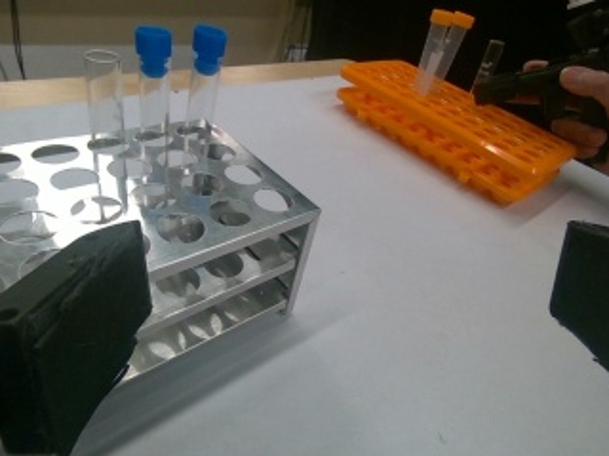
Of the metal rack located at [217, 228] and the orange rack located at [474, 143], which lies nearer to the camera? metal rack
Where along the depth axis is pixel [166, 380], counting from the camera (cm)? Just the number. 19.1
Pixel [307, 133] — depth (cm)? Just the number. 42.6
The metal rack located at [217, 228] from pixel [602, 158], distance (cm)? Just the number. 43.2
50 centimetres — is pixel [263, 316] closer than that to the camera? Yes.
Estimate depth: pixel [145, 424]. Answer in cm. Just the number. 17.5
